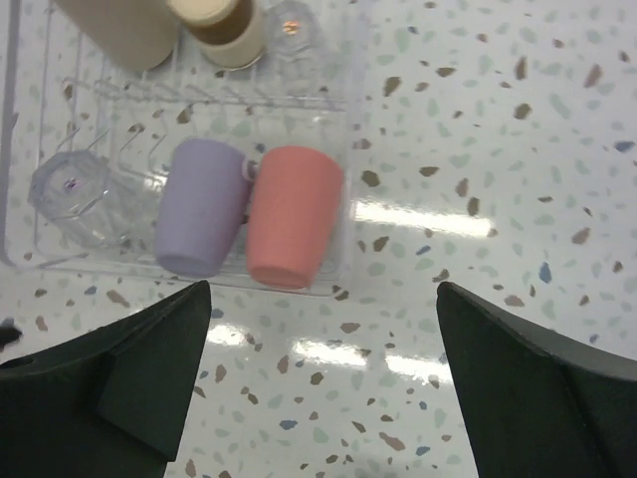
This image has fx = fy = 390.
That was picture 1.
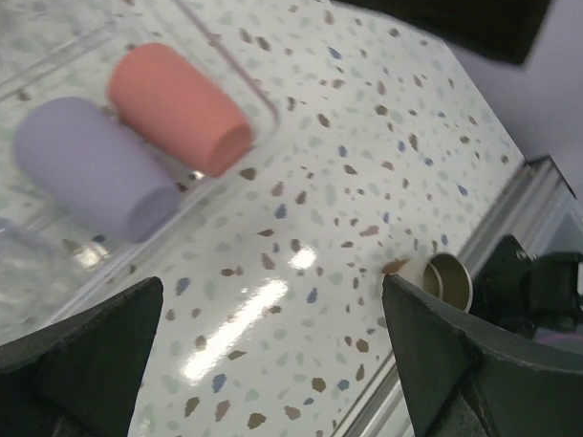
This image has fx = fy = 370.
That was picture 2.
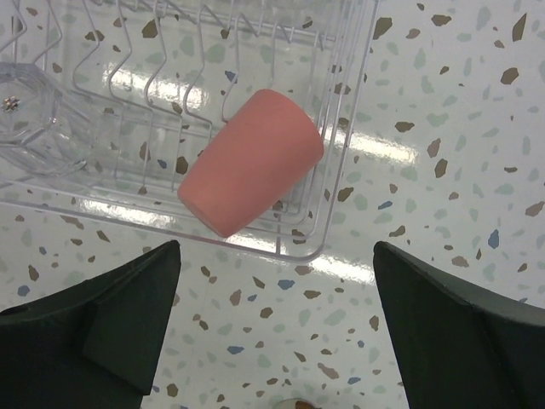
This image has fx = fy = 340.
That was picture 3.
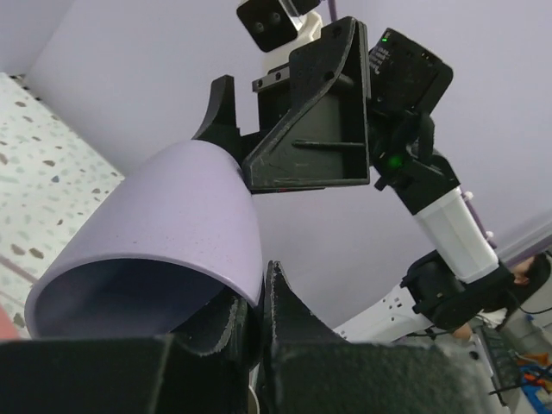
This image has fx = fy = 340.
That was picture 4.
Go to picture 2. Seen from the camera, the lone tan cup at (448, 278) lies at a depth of 17 inches.
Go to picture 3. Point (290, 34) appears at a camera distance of 13 inches.
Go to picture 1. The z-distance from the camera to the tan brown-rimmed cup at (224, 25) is 13 inches.
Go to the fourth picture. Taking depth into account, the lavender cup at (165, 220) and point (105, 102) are 30 inches apart.
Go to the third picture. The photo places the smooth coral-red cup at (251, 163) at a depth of 9 inches.
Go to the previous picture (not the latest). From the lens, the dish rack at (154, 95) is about 14 inches away.
